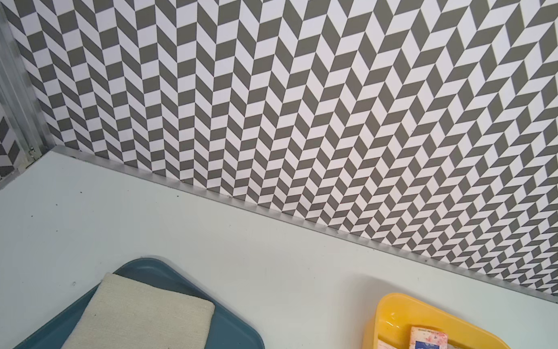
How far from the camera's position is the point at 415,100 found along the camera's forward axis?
1.243 ft

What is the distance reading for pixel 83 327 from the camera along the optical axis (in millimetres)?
307

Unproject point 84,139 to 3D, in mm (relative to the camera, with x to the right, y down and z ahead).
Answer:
(-328, -51, 485)

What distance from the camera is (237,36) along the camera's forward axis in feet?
1.19

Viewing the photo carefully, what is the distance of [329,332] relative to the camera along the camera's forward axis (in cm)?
38.7

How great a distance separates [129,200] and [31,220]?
125 millimetres

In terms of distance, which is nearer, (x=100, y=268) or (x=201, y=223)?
(x=100, y=268)

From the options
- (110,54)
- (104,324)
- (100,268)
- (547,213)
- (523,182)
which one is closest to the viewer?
(104,324)

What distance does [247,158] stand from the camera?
18.18 inches

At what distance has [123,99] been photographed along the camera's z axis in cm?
43.2

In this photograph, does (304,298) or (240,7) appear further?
(304,298)

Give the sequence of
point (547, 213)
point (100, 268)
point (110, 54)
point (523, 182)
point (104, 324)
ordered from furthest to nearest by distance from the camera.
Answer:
point (547, 213), point (523, 182), point (110, 54), point (100, 268), point (104, 324)

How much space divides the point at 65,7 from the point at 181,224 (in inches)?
11.86

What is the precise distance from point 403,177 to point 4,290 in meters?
0.57

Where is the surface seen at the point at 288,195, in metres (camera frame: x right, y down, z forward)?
(0.020, 0.039, 0.497)

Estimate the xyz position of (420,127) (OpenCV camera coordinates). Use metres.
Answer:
(0.211, -0.063, 0.401)

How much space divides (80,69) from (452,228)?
671 millimetres

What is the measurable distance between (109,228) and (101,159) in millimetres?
143

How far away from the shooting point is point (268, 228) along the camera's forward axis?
50.6 centimetres

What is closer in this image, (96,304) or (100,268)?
(96,304)

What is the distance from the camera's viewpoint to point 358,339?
1.283 feet

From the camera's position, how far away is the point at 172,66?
39.4cm

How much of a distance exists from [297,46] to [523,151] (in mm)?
372
